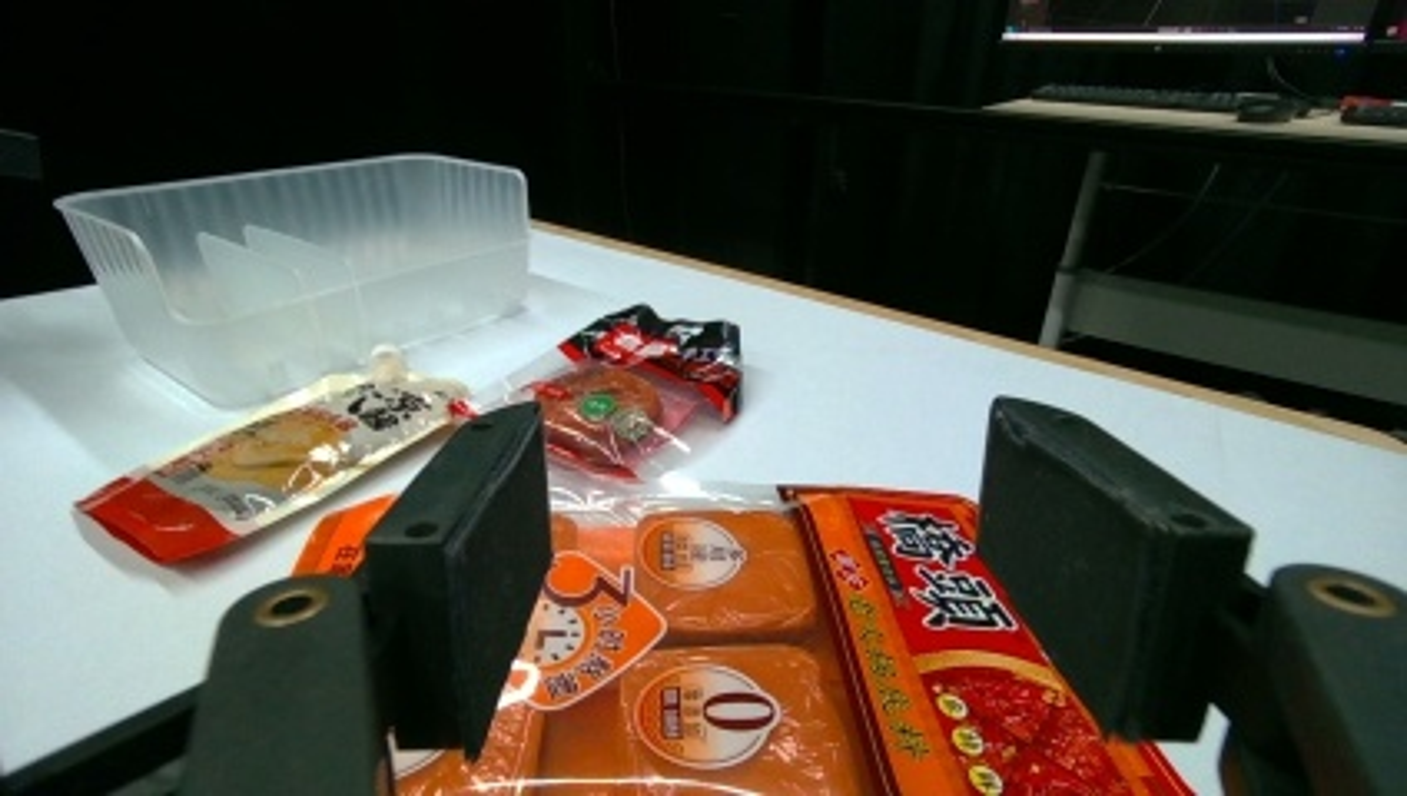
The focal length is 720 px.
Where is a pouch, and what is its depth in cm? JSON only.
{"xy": [267, 452], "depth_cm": 31.1}
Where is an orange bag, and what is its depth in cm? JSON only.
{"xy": [748, 664], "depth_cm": 20.4}
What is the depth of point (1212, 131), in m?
0.998
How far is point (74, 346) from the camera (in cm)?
44.1
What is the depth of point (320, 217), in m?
0.502
